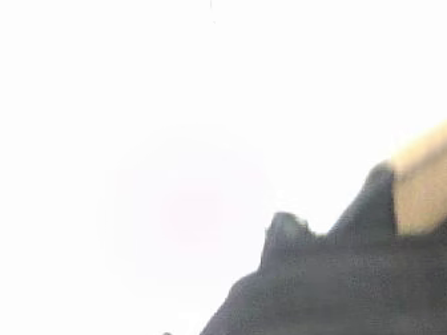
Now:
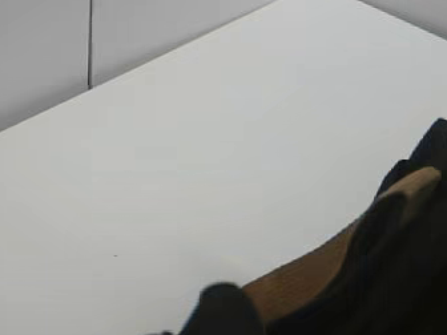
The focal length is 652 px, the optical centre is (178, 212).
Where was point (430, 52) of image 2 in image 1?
out of view
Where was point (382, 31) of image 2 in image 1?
out of view
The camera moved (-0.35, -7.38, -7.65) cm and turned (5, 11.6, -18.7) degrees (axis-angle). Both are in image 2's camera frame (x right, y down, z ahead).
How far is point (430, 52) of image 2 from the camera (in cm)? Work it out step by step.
Match in image 1: out of view, so can't triangulate
Depth ≈ 81.4 cm
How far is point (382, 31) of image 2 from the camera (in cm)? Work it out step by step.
Match in image 1: out of view, so can't triangulate
Depth ≈ 84.3 cm
